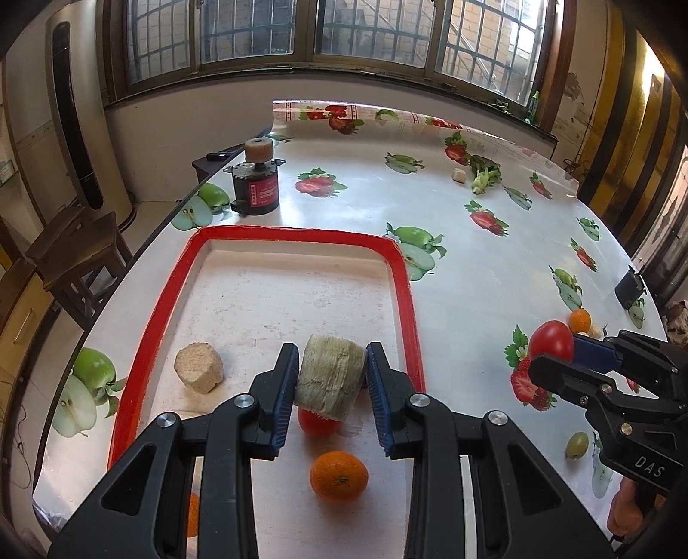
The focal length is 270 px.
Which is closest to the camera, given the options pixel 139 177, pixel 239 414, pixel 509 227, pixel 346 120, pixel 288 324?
pixel 239 414

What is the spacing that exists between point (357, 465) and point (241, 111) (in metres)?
1.516

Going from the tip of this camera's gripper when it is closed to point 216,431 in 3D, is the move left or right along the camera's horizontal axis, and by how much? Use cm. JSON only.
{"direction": "left", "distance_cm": 3.3}

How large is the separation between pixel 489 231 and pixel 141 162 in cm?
202.6

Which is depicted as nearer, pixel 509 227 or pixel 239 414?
pixel 239 414

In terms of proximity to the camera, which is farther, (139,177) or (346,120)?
(139,177)

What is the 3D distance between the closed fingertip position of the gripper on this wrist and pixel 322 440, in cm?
7.9

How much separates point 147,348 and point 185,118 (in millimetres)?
1585

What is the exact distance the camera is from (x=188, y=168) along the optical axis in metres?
1.429

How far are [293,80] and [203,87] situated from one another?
52.0cm

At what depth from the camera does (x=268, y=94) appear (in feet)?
3.502

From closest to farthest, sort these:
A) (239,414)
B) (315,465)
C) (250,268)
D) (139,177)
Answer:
(239,414) < (315,465) < (250,268) < (139,177)

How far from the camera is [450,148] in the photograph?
0.511m

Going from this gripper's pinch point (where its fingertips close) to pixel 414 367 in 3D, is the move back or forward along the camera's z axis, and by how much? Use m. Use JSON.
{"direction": "forward", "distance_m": 0.047}

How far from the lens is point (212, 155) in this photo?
41.11 inches

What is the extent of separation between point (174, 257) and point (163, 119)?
157.8 centimetres

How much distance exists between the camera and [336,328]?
21.9 centimetres

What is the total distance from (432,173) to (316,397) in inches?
18.67

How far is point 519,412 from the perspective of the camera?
0.562 feet

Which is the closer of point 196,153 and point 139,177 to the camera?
point 196,153

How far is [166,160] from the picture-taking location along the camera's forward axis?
4.510 feet

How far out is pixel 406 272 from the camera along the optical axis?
0.748ft

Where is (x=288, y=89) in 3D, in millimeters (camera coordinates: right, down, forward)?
(-206, -945, 1041)

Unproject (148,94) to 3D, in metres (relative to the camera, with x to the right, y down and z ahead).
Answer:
(-1.105, -1.140, 1.014)

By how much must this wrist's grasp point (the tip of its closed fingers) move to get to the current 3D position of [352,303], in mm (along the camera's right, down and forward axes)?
(20, -16, 107)

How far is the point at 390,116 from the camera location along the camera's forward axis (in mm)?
432

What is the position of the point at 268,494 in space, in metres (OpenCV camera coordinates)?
(-0.041, 0.139, 0.129)
